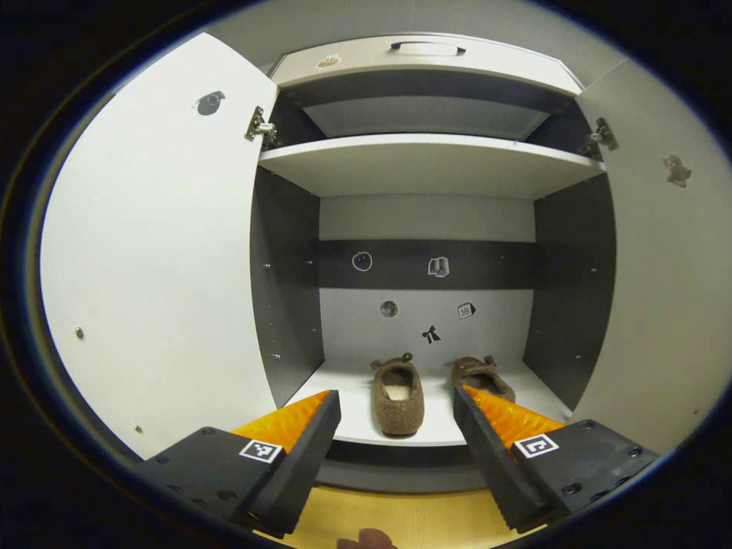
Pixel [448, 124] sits 41.8 centimetres from the camera.
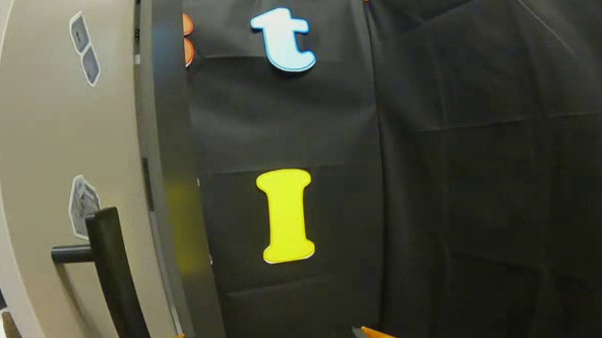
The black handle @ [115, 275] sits 12.3 centimetres from the camera.
